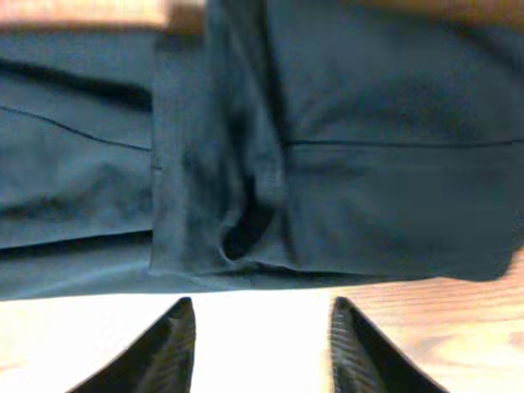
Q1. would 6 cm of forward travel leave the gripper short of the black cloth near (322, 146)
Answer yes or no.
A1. Yes.

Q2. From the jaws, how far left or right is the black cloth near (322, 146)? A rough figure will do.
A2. 3 cm right.

